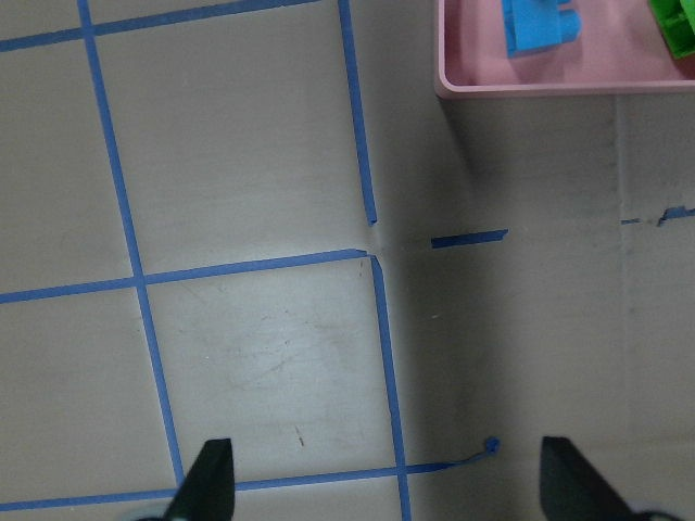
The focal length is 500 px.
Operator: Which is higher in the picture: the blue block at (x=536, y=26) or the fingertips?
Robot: the blue block at (x=536, y=26)
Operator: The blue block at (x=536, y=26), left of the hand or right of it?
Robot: right
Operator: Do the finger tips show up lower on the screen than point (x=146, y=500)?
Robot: no
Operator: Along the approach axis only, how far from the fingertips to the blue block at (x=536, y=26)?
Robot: 11.3 inches
